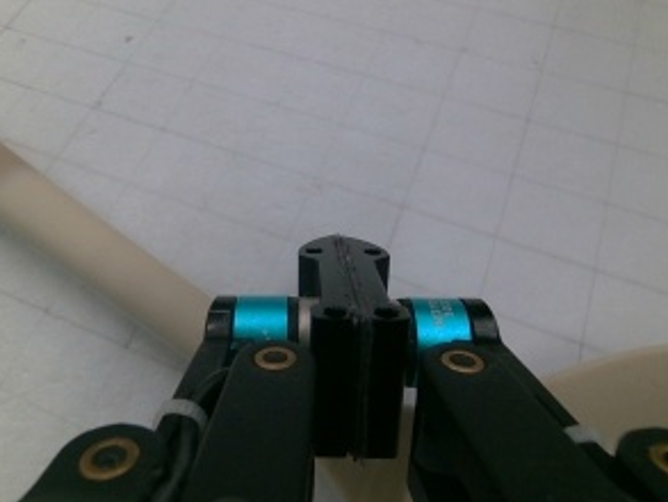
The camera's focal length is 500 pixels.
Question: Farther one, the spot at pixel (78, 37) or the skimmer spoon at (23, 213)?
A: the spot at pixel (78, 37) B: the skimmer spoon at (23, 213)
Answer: A: the spot at pixel (78, 37)

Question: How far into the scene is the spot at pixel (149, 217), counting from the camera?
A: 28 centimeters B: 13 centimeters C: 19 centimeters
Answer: B: 13 centimeters

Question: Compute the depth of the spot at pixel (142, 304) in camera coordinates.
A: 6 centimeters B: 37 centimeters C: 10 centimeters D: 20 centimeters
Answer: C: 10 centimeters

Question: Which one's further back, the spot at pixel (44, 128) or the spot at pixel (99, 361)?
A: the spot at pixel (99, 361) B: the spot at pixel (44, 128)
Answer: B: the spot at pixel (44, 128)

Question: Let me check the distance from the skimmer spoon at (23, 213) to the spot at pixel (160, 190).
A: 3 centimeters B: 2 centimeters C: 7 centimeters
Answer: A: 3 centimeters

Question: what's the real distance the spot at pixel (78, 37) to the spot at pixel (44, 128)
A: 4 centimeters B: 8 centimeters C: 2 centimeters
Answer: A: 4 centimeters

